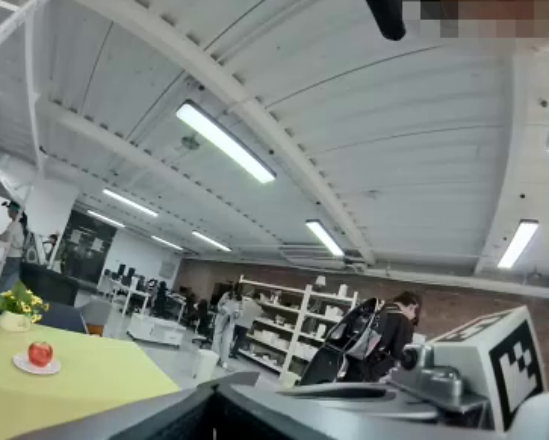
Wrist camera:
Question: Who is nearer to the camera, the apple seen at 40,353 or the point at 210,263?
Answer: the apple seen at 40,353

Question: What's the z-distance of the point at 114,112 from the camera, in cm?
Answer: 238.6 cm

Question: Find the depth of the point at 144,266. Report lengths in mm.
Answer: 4686 mm

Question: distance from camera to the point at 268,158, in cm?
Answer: 281.4 cm

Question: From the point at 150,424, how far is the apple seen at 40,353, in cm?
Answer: 74.4 cm

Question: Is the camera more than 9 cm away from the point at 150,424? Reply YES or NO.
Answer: NO

